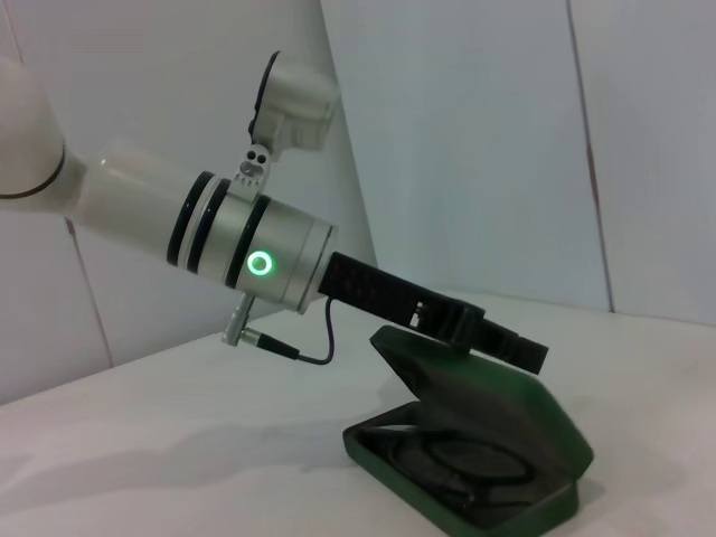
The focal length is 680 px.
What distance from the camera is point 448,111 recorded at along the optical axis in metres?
0.764

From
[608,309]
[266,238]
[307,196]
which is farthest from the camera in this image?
[307,196]

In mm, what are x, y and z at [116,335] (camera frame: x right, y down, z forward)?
(-294, 76, 807)

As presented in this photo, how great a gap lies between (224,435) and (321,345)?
207mm

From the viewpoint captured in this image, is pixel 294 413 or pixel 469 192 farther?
pixel 469 192

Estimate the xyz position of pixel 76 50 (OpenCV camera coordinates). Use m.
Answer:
(-0.313, -0.239, 0.743)

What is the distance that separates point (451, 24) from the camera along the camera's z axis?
2.359 feet

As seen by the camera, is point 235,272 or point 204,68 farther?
point 204,68

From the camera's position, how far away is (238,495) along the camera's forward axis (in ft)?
1.487

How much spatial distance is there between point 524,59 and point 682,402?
35.2 centimetres

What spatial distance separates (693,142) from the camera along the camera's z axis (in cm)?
53.0

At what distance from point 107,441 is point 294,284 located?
30.5 centimetres

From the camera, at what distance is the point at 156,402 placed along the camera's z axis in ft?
2.155

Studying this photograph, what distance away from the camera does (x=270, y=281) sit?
0.380m

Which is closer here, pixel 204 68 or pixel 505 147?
pixel 505 147

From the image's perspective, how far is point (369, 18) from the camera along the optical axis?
83.6 cm

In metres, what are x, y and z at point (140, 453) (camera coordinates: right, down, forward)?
(-0.180, 0.147, 0.548)

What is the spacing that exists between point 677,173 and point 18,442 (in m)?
0.616

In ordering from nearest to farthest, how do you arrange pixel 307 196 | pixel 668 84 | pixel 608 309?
pixel 668 84
pixel 608 309
pixel 307 196

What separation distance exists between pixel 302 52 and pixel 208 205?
0.589 meters

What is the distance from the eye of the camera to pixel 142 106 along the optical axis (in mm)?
791

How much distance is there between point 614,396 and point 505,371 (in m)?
0.157

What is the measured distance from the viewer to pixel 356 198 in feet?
3.219
